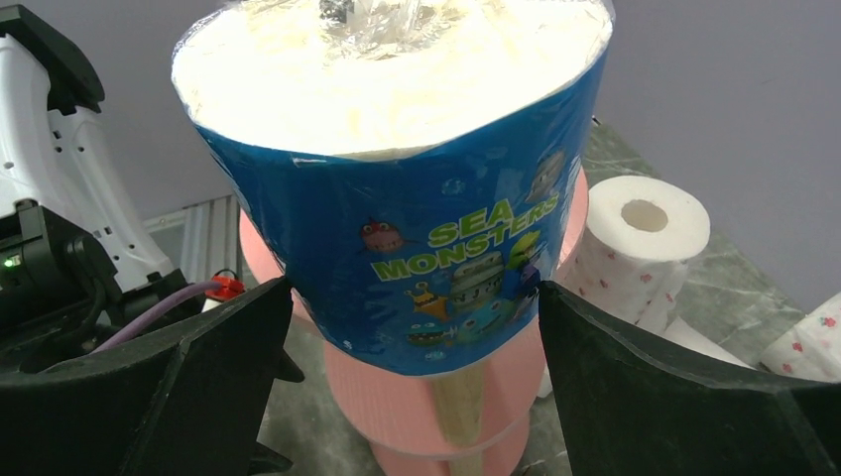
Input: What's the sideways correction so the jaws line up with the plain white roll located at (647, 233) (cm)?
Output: 19.5 centimetres right.
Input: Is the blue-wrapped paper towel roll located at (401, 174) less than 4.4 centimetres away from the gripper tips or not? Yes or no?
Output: No.
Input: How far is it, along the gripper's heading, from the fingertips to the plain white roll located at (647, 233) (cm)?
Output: ~16.0 centimetres.
